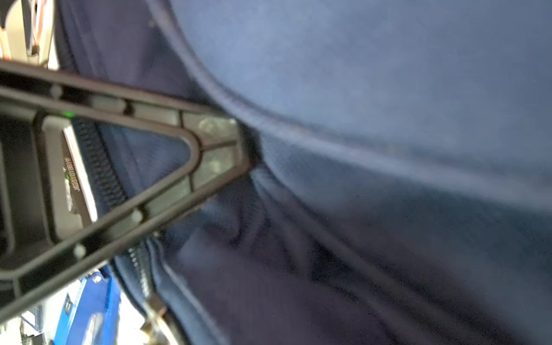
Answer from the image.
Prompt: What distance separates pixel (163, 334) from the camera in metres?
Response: 0.081 metres

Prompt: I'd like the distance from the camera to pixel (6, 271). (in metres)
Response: 0.058 metres

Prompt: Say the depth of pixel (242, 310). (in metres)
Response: 0.085 metres

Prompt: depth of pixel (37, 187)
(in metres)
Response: 0.073 metres

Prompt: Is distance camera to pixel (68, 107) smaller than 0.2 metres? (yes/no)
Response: yes

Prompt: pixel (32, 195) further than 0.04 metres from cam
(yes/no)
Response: yes

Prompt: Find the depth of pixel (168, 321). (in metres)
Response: 0.082 metres

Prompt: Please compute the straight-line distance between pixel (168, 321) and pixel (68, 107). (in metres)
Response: 0.065 metres

